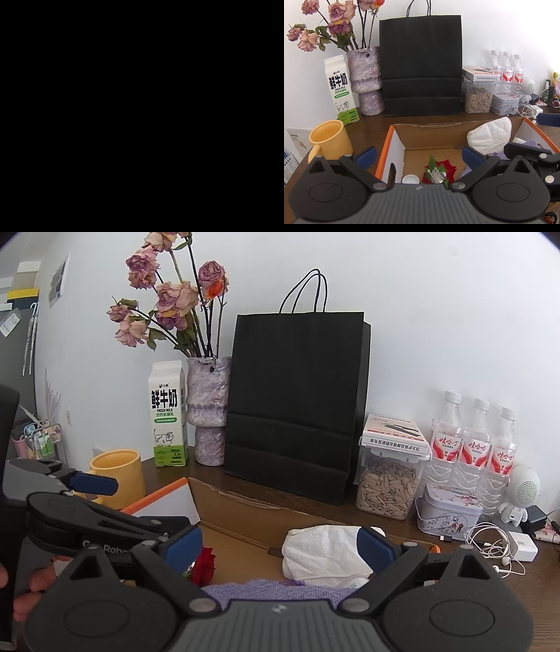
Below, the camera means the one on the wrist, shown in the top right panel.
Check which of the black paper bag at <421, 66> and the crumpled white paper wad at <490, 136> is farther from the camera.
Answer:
The black paper bag lies farther out.
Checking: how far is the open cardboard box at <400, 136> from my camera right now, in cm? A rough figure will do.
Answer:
28 cm.
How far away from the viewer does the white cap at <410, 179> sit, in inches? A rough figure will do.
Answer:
I'd say 9 in.
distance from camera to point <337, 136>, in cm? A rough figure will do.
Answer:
24 cm or so.
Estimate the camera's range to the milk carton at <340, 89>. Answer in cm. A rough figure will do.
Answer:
Somewhere near 37 cm.
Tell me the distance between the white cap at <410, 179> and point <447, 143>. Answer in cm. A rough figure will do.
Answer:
About 12 cm, straight-line.
